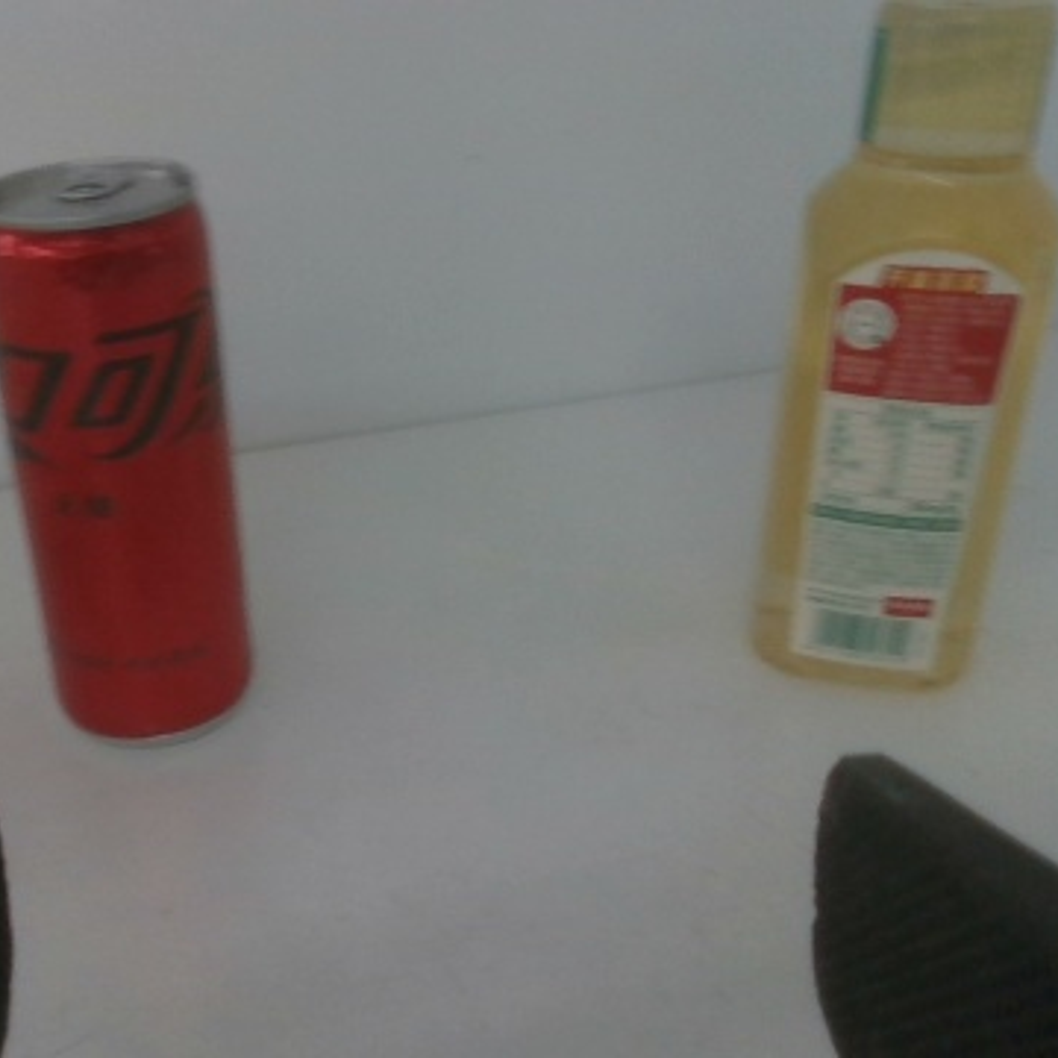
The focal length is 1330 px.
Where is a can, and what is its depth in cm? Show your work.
Location: (113, 448)
Opposite edges: (80, 163), (151, 735)
Span in the image = √((151 - 80)² + (735 - 163)²) = 576 px
Actual span ≈ 15.3 cm
Distance from the camera = focal length × actual span / span in the image = 1330 × 15.3 / 576 = 35.3 cm
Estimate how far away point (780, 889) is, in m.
0.311
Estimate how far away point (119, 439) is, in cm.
32.2
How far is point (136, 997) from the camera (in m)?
0.289
